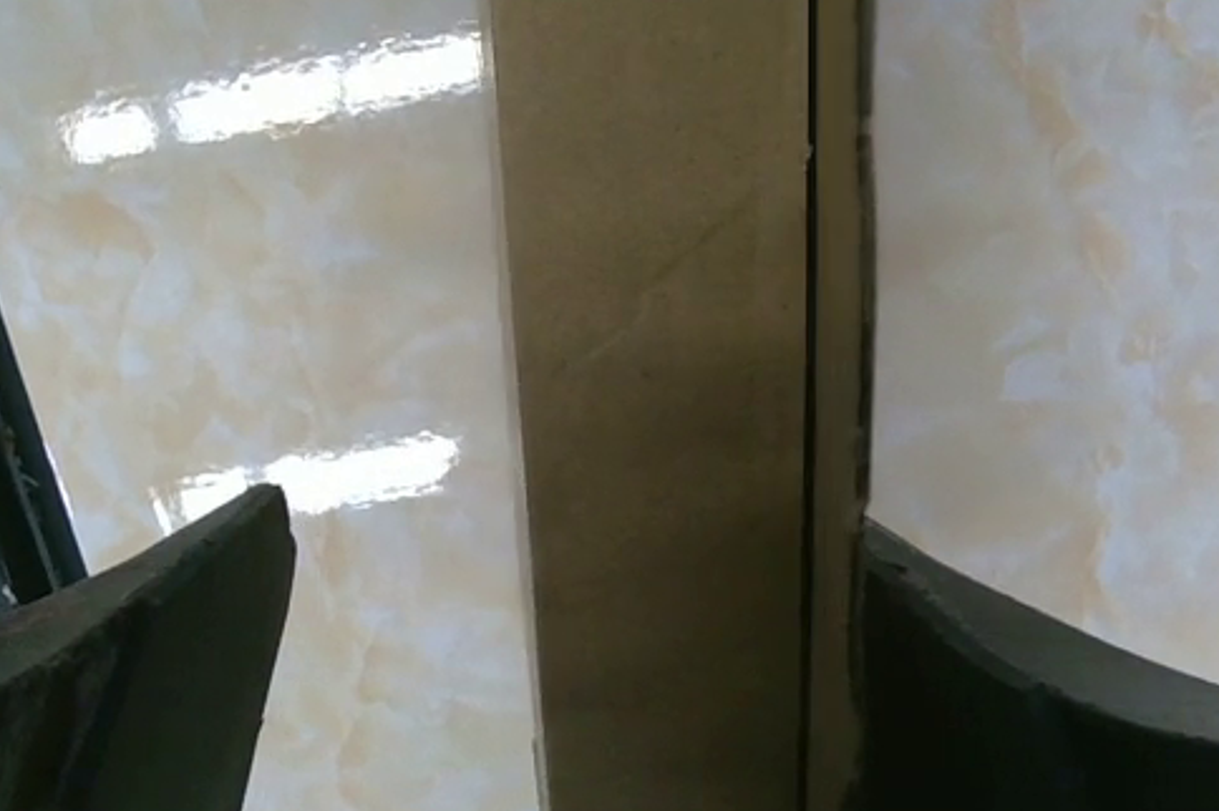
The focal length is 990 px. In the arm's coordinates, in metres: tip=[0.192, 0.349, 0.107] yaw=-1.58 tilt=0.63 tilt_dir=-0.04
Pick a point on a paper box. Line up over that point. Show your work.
Paper box: at (663, 391)
Going straight down, the gripper lands at: (537, 507)
Offset right in the image ~ 0.012 m
Offset up in the image ~ 0.030 m
Image right, in the arm's axes = (cos(yaw), sin(yaw)) = (cos(-1.58), sin(-1.58)) = (-0.009, -1.000)
Image up, in the arm's axes = (-sin(yaw), cos(yaw)) = (1.000, -0.009)
Move = offset right * image right + offset up * image up = 0.012 * (-0.009, -1.000) + 0.030 * (1.000, -0.009) = (0.030, -0.012) m
Goal = tip + move = (0.192, 0.349) + (0.030, -0.012) = (0.222, 0.337) m
Distance to move = sqrt(0.030**2 + (-0.012)**2) = 0.032 m
Lined up before the move (within 0.02 m)? 0.032 >= 0.02, so no
